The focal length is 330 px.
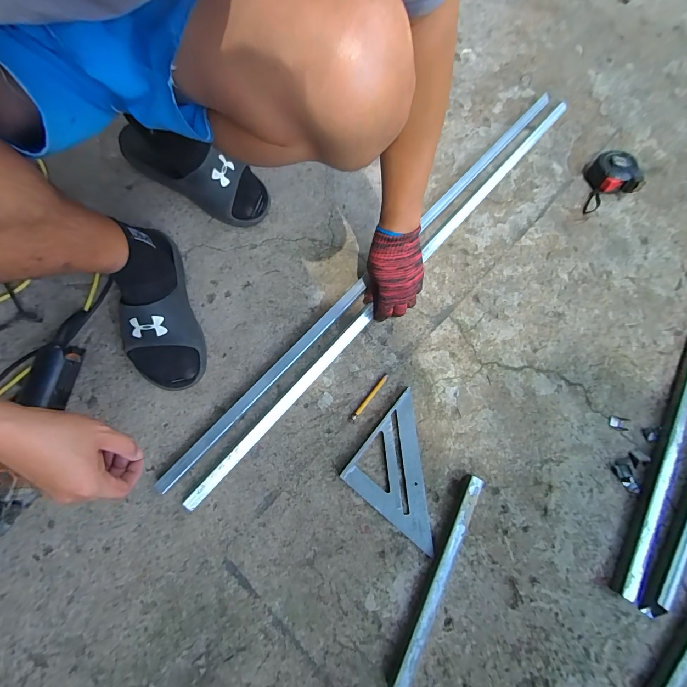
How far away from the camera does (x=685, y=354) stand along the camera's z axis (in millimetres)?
585

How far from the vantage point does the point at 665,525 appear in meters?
0.499

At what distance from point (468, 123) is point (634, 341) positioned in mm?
541

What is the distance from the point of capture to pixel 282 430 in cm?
53.2

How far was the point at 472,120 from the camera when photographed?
710mm

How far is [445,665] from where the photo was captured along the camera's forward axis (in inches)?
17.76

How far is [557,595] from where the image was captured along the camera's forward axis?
47.8 centimetres

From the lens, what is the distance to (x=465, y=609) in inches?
18.54

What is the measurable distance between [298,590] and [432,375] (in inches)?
14.91

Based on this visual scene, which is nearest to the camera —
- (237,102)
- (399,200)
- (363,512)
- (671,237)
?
(237,102)

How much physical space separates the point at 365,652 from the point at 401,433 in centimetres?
29.5

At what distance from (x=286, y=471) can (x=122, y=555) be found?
0.835 feet

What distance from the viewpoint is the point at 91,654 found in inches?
17.39

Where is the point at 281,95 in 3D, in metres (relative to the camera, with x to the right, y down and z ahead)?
(-0.047, -0.188, 0.252)

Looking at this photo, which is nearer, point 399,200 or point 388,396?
point 399,200

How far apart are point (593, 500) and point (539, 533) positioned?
0.104 metres

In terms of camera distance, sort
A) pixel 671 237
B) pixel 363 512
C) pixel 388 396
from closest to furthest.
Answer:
pixel 363 512
pixel 388 396
pixel 671 237

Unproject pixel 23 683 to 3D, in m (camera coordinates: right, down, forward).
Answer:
(-0.414, 0.440, 0.430)

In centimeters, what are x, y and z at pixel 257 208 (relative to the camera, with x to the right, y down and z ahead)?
(-15.9, -24.8, 61.1)

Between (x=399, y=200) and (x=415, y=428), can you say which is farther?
(x=415, y=428)

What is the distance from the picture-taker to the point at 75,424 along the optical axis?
1.097 feet

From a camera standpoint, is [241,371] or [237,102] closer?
[237,102]

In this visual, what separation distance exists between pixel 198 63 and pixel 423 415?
51.2 centimetres
